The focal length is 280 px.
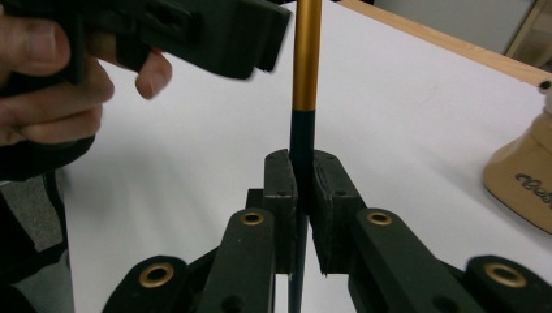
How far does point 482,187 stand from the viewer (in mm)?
237

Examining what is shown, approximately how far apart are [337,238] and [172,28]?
8.4cm

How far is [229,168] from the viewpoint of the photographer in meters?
0.260

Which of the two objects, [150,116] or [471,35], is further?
[471,35]

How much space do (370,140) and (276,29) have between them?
0.687ft

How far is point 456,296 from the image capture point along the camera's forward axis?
1.81 inches

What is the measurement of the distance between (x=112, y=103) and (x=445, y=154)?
0.369 m

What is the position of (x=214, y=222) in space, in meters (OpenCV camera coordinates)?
(-0.048, 0.052, 0.221)

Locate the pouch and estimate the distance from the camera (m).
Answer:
[521, 176], 0.202 m

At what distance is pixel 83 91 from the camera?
14.4 cm

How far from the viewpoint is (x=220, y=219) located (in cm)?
22.3

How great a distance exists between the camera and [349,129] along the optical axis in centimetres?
29.3

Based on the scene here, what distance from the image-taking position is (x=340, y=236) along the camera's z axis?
0.252 feet

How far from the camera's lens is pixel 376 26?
1.556ft

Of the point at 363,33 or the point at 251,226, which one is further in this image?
the point at 363,33

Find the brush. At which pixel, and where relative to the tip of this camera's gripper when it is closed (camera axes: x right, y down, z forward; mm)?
[302,97], offset (0, -25, -25)

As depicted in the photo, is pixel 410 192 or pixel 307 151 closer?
pixel 307 151

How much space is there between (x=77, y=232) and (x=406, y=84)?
0.374 m

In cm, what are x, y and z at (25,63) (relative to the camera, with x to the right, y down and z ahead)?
(-9.8, -3.6, 11.0)
